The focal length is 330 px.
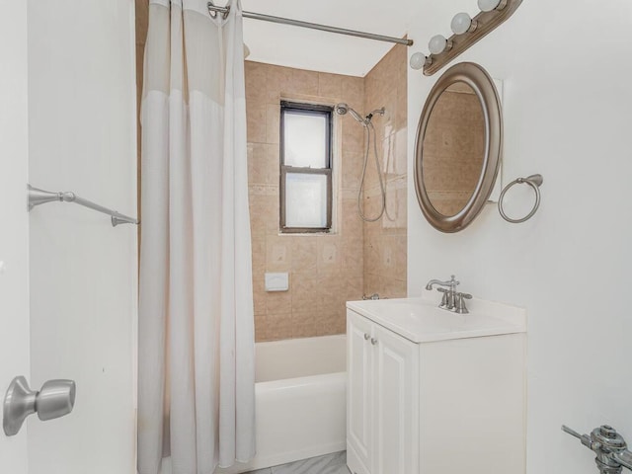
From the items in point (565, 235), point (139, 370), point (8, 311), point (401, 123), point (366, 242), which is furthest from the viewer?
point (366, 242)

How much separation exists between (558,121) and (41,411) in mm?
1394

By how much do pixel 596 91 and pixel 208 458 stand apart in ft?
6.35

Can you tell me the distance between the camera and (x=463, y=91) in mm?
1370

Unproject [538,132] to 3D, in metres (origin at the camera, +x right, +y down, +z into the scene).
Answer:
(0.74, -0.35, 1.10)

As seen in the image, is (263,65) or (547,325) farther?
(263,65)

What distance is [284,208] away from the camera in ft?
8.21

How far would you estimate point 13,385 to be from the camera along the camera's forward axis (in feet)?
1.34

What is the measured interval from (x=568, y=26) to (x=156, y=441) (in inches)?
84.0

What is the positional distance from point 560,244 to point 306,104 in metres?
2.01

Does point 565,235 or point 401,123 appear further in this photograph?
point 401,123

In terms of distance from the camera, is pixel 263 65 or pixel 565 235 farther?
pixel 263 65

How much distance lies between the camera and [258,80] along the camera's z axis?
7.68ft

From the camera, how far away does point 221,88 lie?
154 centimetres

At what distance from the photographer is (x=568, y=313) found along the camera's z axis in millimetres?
997

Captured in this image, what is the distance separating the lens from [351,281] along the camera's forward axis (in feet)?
8.47

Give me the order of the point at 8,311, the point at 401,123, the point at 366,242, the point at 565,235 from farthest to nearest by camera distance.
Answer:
the point at 366,242 → the point at 401,123 → the point at 565,235 → the point at 8,311

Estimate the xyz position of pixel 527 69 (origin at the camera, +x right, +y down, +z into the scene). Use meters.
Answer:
(0.73, -0.58, 1.14)

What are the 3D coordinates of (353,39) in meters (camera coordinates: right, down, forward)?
(0.23, -1.22, 2.04)

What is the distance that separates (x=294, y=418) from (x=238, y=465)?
340 mm

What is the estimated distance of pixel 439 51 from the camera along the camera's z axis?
1445mm

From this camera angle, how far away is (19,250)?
0.44 metres

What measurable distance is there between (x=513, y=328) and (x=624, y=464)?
415 mm
